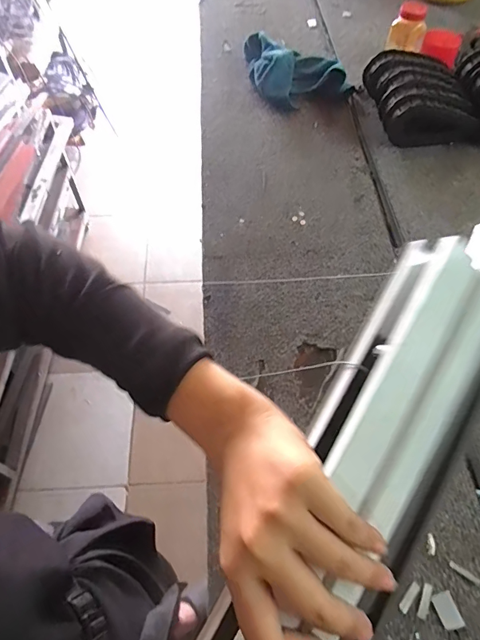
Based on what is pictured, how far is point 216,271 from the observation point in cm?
53.4

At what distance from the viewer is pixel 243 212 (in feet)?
1.924

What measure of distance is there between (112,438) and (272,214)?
105.5 centimetres

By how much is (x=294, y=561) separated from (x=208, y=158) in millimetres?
580

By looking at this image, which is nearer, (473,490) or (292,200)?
(473,490)

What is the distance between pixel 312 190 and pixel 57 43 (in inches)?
73.14

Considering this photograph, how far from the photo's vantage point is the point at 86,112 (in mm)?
2043

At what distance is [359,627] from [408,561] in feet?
0.151

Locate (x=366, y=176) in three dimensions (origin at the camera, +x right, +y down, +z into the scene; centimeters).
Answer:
(18.7, -21.3, 62.0)

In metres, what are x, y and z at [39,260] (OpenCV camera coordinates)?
(-0.138, -0.041, 0.288)

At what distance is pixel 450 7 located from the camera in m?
0.900

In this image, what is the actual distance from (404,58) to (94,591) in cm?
81.1

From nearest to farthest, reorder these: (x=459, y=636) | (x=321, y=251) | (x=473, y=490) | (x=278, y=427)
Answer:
(x=278, y=427), (x=459, y=636), (x=473, y=490), (x=321, y=251)

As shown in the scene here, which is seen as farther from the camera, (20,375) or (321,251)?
(20,375)

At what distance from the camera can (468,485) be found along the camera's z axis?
397 mm

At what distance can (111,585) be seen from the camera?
387 mm

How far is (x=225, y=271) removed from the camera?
0.531 m

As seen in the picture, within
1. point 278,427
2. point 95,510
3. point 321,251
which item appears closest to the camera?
point 278,427

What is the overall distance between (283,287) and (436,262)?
11.34 inches

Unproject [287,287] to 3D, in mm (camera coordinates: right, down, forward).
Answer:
(59, -41, 519)

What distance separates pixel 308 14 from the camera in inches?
34.36

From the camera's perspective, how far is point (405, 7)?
2.367 feet

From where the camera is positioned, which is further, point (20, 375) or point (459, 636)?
point (20, 375)
